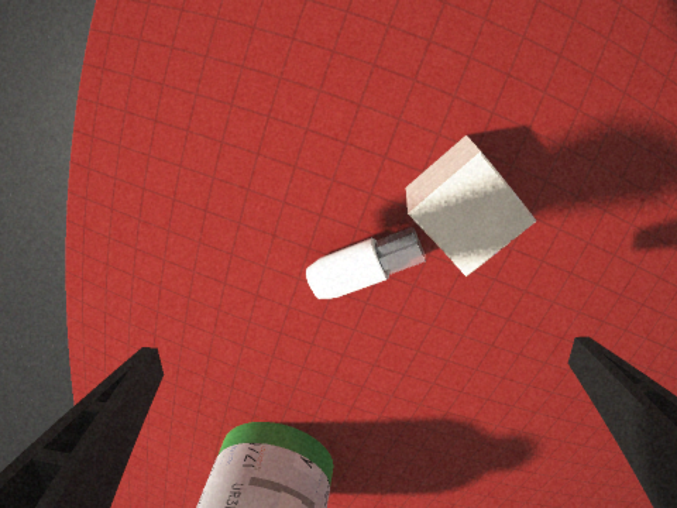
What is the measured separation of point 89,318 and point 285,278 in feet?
0.366

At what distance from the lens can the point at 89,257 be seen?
18.6 centimetres

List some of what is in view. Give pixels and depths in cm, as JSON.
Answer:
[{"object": "cube", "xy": [467, 206], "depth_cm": 12.7}, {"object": "plug", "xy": [364, 264], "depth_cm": 15.6}]

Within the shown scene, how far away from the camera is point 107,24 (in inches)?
5.50

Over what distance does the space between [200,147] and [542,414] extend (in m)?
0.196

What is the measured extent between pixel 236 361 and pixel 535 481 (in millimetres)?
182

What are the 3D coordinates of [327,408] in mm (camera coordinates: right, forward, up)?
(-5, 206, -74)

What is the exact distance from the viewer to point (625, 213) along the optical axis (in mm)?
148

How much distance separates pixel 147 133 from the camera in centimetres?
15.7

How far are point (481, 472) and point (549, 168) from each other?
0.167 meters

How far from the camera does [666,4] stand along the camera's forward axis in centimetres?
11.2

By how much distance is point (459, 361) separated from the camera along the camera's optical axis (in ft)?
0.608

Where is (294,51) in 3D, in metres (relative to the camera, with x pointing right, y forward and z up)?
(-0.015, 0.139, 0.068)

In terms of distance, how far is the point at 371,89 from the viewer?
142 mm

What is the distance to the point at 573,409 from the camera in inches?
7.54
